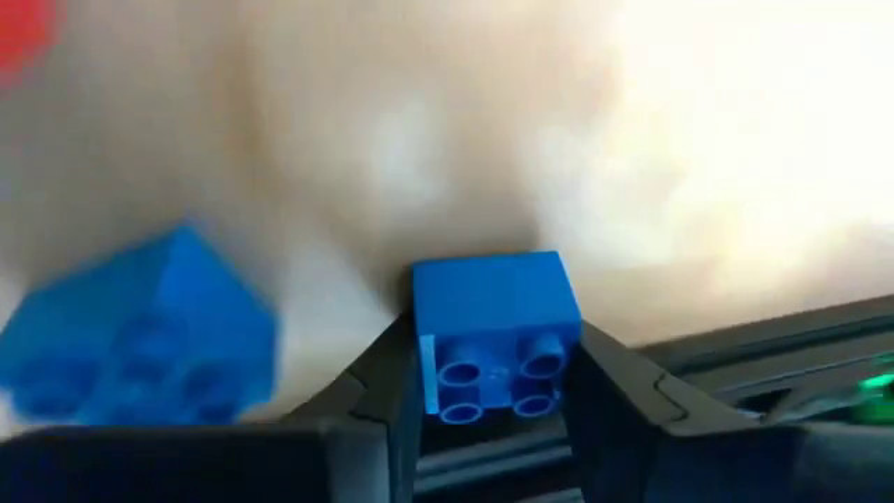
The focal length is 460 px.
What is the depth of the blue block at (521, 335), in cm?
8.9
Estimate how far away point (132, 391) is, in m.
0.07
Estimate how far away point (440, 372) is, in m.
0.09
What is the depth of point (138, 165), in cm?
6.9
